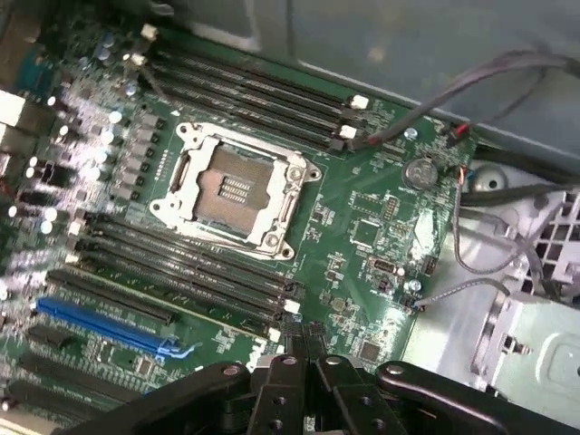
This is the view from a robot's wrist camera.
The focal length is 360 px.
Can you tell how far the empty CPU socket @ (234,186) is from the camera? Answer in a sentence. The distance from the camera to the empty CPU socket @ (234,186) is 23.9 cm.
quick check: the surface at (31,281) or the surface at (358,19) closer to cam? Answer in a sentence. In the comparison between the surface at (31,281) and the surface at (358,19), the closer to the camera is the surface at (358,19).
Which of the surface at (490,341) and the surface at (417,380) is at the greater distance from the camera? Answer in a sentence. In this photo, of the surface at (490,341) and the surface at (417,380), the more distant one is the surface at (490,341).
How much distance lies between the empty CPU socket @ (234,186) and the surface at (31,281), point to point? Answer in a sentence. The segment joining the empty CPU socket @ (234,186) and the surface at (31,281) has a length of 15.8 cm.
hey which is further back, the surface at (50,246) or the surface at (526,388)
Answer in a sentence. When the surface at (50,246) and the surface at (526,388) are compared by camera distance, the farther is the surface at (50,246).
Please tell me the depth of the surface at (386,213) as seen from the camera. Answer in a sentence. Along the camera's viewing axis, the surface at (386,213) is 23.7 cm out.
